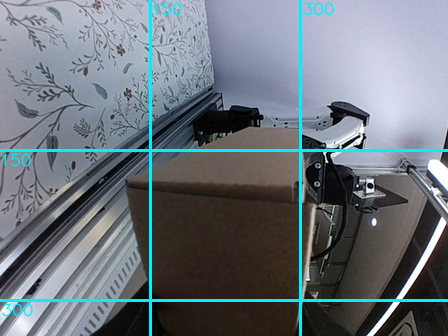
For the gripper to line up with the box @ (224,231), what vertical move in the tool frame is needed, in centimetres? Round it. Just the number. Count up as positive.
5
